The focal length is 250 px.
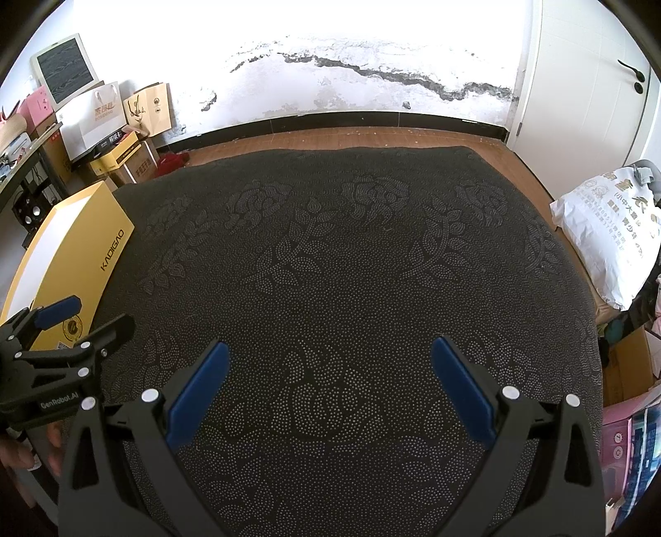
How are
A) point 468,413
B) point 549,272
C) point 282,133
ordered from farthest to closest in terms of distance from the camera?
point 282,133 > point 549,272 > point 468,413

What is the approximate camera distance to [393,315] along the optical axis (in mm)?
224

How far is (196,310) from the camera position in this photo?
0.780 ft

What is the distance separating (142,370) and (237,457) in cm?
14.0

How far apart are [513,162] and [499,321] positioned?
154.2cm

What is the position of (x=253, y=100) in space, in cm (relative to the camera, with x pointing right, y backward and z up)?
(-47.4, -121.3, 102.2)

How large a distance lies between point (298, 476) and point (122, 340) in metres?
0.162

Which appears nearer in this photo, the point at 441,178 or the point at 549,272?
the point at 549,272

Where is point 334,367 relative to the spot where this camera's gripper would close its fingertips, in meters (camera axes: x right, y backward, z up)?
(0.001, -0.071, -0.044)

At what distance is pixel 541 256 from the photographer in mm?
248

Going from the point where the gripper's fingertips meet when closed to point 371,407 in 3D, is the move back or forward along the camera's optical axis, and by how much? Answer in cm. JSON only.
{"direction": "forward", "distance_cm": 5.0}

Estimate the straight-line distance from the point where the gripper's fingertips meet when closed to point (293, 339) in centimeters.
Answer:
9.8

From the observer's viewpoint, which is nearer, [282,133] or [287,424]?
[287,424]

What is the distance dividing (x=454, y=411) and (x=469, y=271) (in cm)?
14.6

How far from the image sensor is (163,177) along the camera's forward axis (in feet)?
1.377

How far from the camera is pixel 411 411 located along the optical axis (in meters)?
0.174

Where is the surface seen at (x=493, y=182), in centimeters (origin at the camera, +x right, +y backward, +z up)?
(26.3, -33.5, 14.5)

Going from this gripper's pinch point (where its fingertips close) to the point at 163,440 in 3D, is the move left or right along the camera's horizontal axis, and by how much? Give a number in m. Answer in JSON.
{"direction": "left", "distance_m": 0.045}

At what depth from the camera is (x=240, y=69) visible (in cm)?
103.1

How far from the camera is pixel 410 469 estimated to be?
145 millimetres

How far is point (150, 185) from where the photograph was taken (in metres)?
0.407

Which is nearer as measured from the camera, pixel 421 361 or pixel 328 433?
pixel 328 433

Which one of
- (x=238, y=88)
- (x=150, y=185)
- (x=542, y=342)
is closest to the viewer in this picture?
(x=542, y=342)

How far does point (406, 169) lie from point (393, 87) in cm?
124.4

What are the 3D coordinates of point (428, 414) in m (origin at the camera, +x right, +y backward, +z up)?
(0.078, -0.171, -0.116)

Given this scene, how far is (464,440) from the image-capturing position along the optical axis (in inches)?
5.99

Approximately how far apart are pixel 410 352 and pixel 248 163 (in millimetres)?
382
